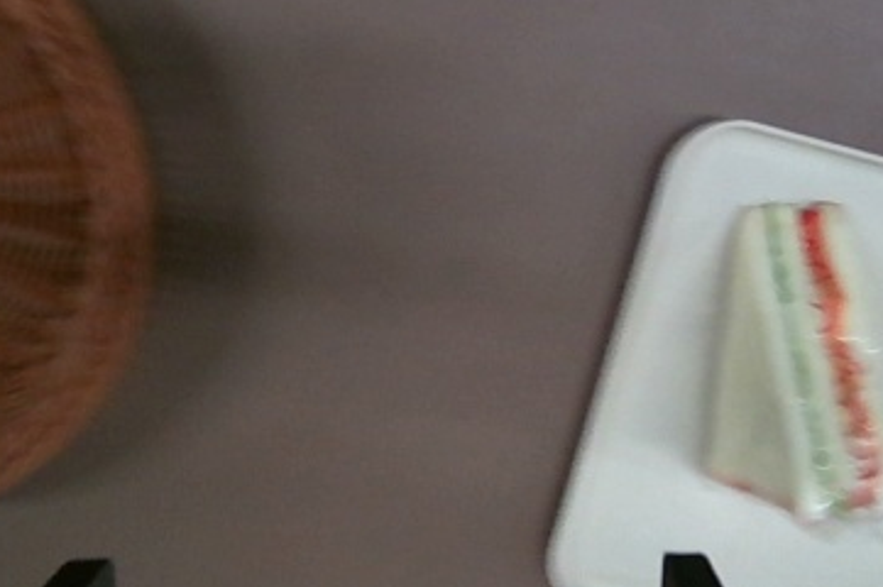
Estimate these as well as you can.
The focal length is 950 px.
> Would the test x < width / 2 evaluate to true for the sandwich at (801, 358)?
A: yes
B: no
B
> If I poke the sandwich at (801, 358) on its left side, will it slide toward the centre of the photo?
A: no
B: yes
A
